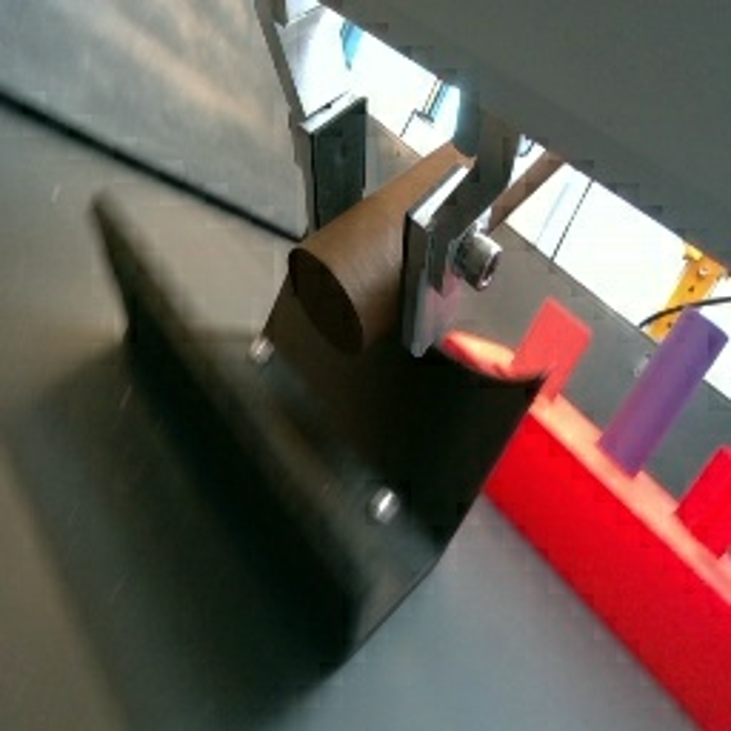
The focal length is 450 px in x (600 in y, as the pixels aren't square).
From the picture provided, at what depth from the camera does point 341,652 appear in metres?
0.117

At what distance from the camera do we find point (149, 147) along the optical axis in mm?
322

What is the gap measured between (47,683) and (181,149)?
0.329m

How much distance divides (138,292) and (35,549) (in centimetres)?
6.0

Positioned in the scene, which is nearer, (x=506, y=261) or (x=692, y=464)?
(x=692, y=464)

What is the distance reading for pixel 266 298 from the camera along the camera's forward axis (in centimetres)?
29.5

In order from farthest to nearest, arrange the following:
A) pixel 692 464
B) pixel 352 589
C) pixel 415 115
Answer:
pixel 415 115 > pixel 692 464 > pixel 352 589

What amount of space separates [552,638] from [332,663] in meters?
0.131

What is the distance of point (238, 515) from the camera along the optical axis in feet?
0.446

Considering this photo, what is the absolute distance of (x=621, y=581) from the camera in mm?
246

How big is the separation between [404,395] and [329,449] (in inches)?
1.41

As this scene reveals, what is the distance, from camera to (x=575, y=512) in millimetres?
257

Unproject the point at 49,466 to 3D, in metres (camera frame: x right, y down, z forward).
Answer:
(-0.076, 0.019, 0.109)

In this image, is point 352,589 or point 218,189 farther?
point 218,189

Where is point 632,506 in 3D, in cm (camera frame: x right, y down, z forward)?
(15.3, 5.9, 24.6)

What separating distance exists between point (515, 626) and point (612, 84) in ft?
0.574

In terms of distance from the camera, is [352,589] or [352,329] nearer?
[352,589]

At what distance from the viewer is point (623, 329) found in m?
0.537

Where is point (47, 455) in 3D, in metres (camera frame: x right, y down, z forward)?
(-0.078, 0.017, 0.111)

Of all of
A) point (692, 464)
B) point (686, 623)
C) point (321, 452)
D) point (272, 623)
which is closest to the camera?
point (272, 623)

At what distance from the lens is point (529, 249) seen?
23.37 inches

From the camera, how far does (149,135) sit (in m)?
0.324

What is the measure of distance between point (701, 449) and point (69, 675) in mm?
595
